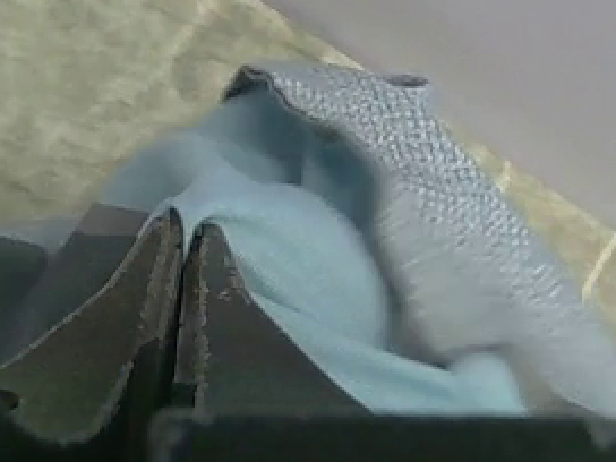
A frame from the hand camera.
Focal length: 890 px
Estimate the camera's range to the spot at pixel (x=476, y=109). The spot at pixel (x=476, y=109) sits about 46.0 cm away.
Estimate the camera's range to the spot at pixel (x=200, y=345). The spot at pixel (x=200, y=345) sits about 9.2 cm away.
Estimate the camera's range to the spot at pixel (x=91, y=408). The spot at pixel (x=91, y=408) sits about 7.3 cm away.
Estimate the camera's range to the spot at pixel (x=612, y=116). The spot at pixel (x=612, y=116) sits about 42.2 cm away.
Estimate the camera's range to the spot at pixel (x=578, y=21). The spot at pixel (x=578, y=21) sits about 36.0 cm away.
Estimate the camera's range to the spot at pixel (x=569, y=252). The spot at pixel (x=569, y=252) sits about 51.5 cm away.
